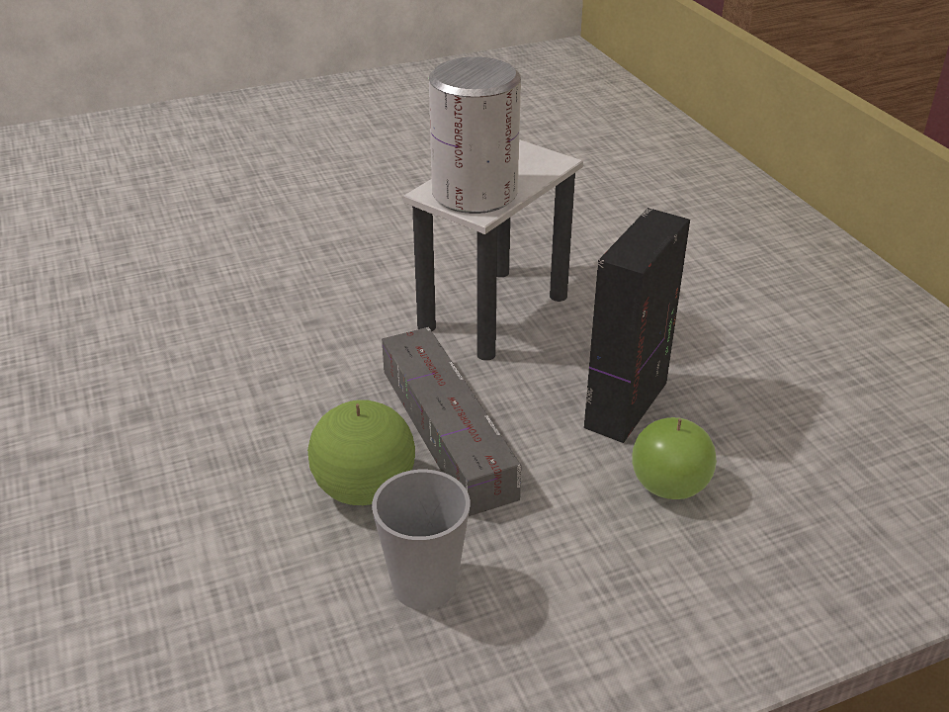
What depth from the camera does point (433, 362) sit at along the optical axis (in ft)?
2.90

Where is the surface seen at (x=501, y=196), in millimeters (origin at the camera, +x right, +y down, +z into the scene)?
(23, -133, 865)

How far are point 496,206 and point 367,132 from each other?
511mm

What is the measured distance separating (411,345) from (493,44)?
79.3 centimetres

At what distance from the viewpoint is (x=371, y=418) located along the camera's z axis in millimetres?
773

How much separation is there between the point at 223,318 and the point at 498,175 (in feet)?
1.06

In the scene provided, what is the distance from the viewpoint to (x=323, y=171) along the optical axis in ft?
4.08

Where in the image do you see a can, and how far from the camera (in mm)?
(474,133), 823 mm

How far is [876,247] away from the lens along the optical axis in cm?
109.6

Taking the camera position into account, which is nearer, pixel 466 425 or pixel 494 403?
pixel 466 425

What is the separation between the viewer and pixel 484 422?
82.3cm

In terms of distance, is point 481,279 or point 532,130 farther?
point 532,130

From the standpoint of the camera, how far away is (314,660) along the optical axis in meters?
0.69

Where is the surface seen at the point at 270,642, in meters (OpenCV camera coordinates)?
(-0.138, 0.194, 0.704)

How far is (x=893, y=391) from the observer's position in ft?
3.00

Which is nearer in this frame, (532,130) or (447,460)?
(447,460)

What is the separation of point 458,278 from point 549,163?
17.2 cm

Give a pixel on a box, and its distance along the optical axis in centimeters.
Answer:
(451, 419), 82.5 centimeters

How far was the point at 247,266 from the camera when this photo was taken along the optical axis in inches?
42.37
